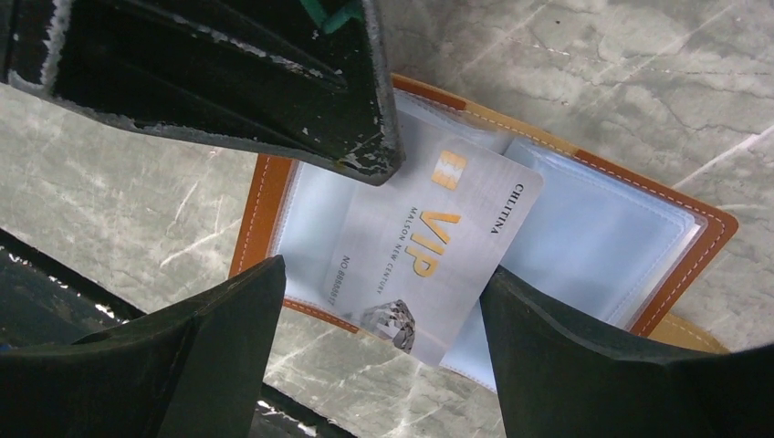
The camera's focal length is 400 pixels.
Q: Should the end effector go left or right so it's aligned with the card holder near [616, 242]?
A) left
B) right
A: B
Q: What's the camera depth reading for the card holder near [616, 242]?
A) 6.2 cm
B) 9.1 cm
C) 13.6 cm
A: C
